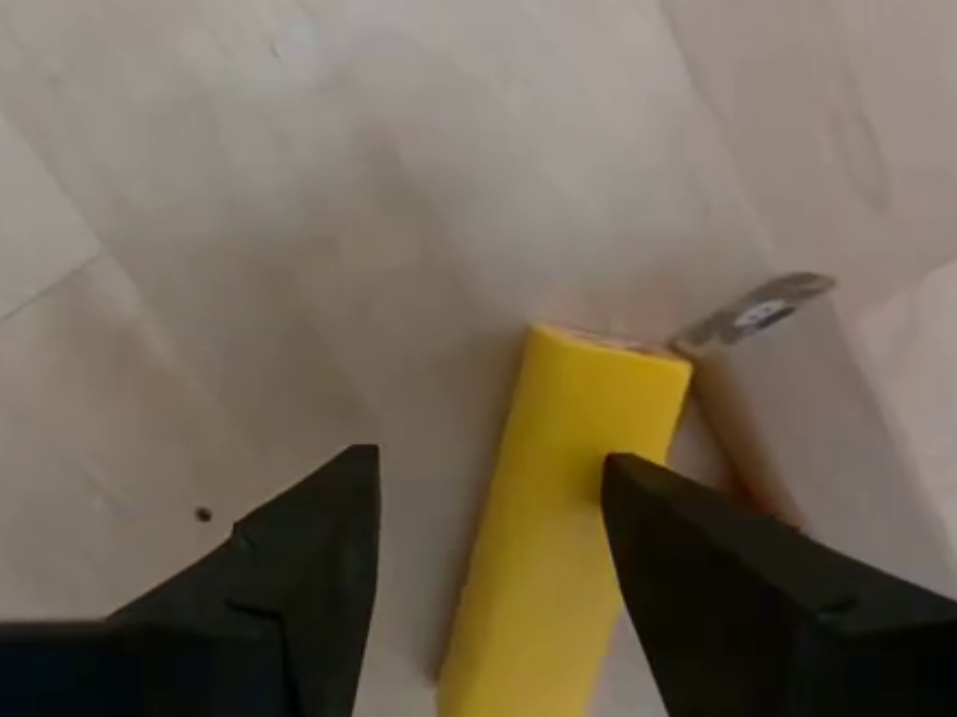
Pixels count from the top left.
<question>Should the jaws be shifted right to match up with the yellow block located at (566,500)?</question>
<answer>Yes.</answer>
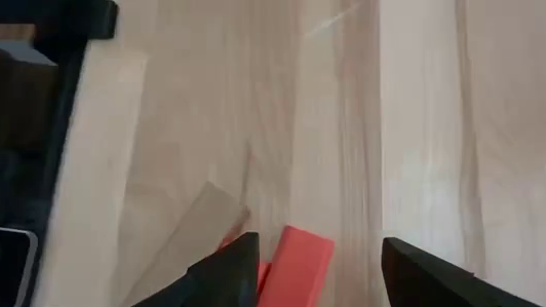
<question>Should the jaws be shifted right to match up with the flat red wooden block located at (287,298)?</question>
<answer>No.</answer>
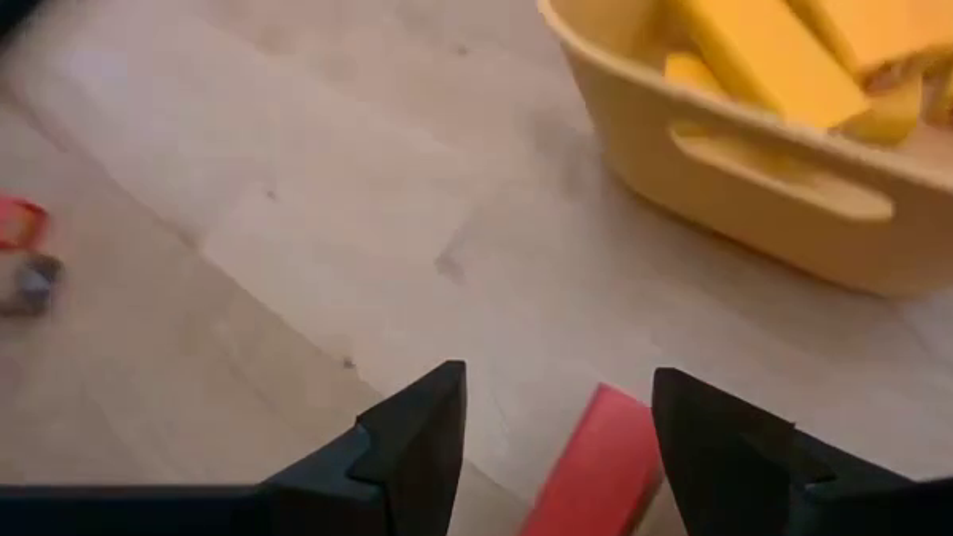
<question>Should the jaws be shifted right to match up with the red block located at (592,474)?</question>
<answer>Yes.</answer>
